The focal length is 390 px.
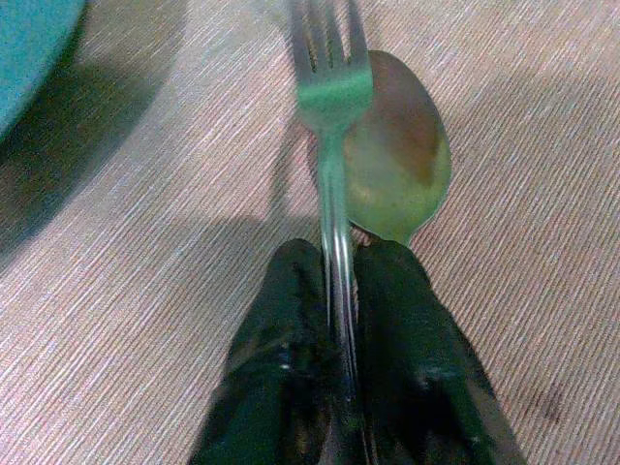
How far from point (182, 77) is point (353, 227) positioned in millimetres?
76

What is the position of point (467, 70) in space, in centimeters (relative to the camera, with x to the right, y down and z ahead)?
(5.0, -5.1, 12.5)

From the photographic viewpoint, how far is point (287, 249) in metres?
0.092

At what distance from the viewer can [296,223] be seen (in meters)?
0.108

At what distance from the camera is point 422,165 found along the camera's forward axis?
0.107 meters

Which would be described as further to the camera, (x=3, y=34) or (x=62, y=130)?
(x=62, y=130)

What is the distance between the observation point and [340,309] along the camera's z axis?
80mm

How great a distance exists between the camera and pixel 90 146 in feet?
0.401

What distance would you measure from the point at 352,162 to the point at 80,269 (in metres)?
0.083

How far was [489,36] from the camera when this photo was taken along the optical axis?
0.130 m

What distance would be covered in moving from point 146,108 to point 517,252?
11.9 centimetres

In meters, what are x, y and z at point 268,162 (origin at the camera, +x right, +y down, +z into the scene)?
(-0.012, -0.019, 0.115)

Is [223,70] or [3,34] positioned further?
[223,70]

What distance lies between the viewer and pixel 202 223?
0.111 metres

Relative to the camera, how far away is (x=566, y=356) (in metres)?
0.094

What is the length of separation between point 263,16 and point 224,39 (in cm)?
1.5

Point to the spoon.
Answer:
(400,164)

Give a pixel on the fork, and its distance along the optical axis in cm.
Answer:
(331, 107), 11.7 cm

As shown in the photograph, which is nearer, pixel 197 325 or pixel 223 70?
pixel 197 325
